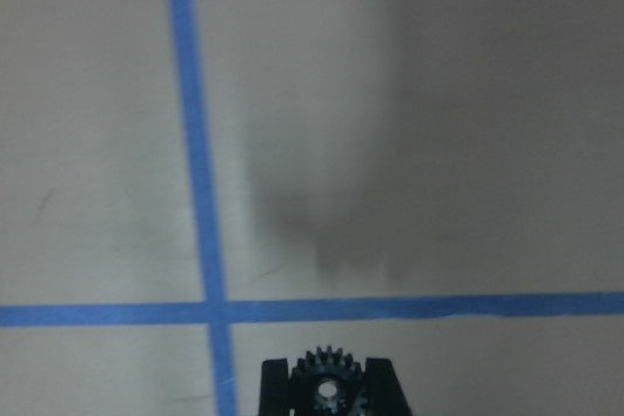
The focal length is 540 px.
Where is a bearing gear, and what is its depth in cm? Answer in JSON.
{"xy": [326, 384], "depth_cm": 14.6}
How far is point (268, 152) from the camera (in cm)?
22.4
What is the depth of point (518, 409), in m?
0.235
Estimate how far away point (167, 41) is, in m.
0.220
